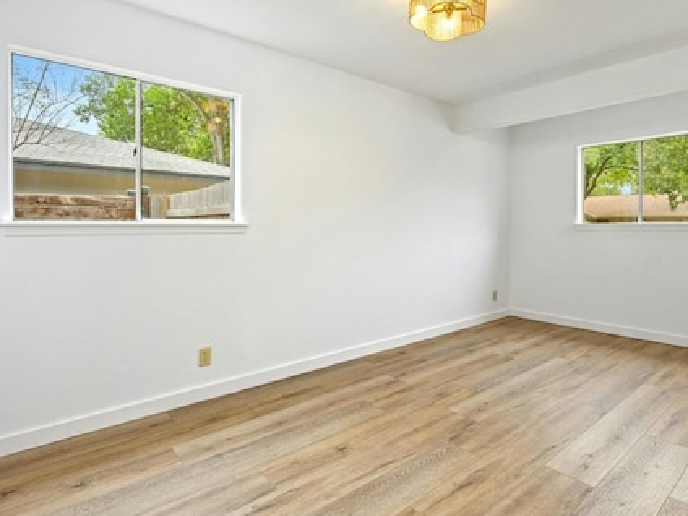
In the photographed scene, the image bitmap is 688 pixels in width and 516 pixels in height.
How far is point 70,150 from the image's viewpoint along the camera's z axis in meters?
2.50

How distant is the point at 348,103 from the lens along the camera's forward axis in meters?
3.63

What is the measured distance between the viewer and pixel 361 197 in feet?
12.4

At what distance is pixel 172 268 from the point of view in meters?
2.84

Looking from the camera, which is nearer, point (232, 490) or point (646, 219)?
point (232, 490)

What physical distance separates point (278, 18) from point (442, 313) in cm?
321

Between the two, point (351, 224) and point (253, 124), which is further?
point (351, 224)

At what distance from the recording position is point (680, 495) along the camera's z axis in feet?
6.06

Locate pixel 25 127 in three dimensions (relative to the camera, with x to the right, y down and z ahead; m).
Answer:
(-1.68, -0.71, 2.39)

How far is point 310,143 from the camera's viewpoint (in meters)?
3.42

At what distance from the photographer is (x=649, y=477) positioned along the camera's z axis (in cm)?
198

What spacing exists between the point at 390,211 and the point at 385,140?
26.4 inches

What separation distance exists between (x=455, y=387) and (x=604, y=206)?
9.31 feet

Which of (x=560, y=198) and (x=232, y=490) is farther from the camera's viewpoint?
(x=560, y=198)

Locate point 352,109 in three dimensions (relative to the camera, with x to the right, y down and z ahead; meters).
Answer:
(0.09, -1.30, 3.67)

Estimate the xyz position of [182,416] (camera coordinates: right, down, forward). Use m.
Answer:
(-0.97, 0.95, 2.80)

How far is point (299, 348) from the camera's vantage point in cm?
348

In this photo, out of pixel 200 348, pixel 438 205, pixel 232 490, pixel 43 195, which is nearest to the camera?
pixel 232 490

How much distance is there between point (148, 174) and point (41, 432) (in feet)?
4.95

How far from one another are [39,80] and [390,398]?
279 centimetres

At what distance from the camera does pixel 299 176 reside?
11.1 feet

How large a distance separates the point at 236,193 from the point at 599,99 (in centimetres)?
300

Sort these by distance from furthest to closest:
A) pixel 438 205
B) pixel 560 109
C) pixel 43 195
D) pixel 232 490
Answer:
pixel 438 205
pixel 560 109
pixel 43 195
pixel 232 490
